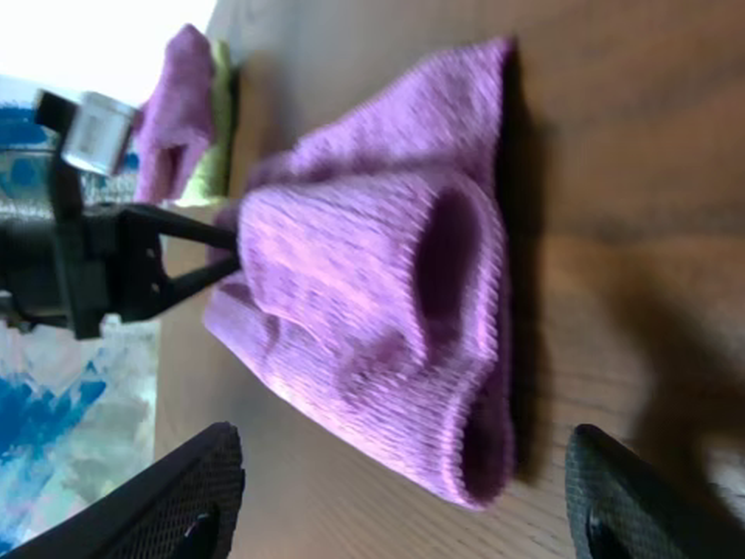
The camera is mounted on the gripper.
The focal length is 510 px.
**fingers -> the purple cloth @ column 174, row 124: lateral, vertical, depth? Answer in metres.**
0.192 left, 0.013 up and 0.364 forward

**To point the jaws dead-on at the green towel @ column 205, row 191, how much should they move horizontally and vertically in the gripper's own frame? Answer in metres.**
0.176 left and 0.046 down

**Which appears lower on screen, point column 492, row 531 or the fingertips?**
point column 492, row 531

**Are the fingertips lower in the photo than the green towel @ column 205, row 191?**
yes

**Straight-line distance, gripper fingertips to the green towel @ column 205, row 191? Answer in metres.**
0.411

